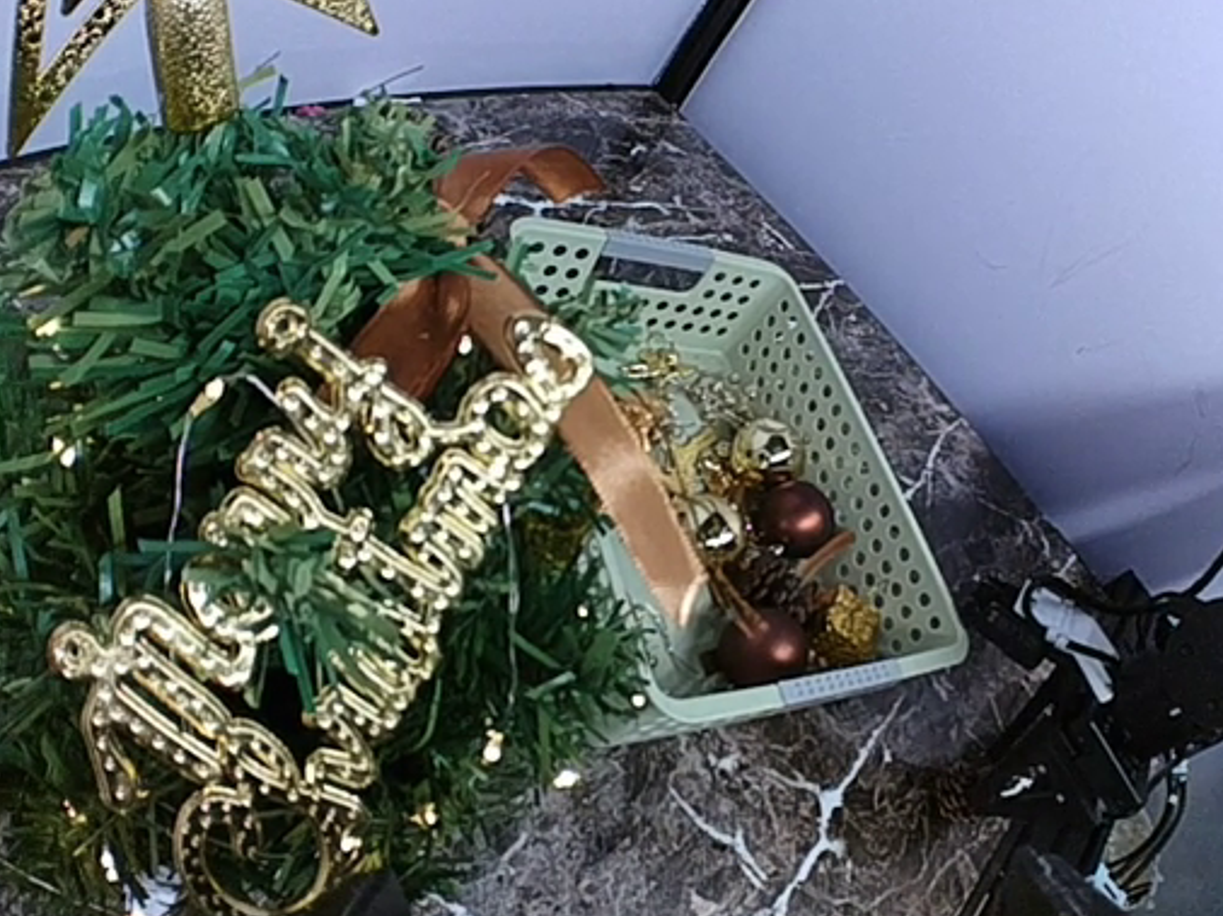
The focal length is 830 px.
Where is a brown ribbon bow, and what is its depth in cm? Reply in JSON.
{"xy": [414, 334], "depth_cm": 11.5}
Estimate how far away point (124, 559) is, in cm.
8.8
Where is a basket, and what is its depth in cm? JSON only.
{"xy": [738, 317], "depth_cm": 57.7}
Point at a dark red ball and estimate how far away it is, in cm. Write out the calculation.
Position in the image: (796, 520)
Endpoints: (768, 491), (822, 545)
Apparent span = √((822 − 768)² + (545 − 491)²) = 76 px
Real span ≈ 4.6 cm
Depth = focal length × real span ÷ apparent span = 830 × 4.6 ÷ 76 = 50.2 cm
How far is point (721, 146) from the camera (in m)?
0.894
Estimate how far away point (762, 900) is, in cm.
37.8
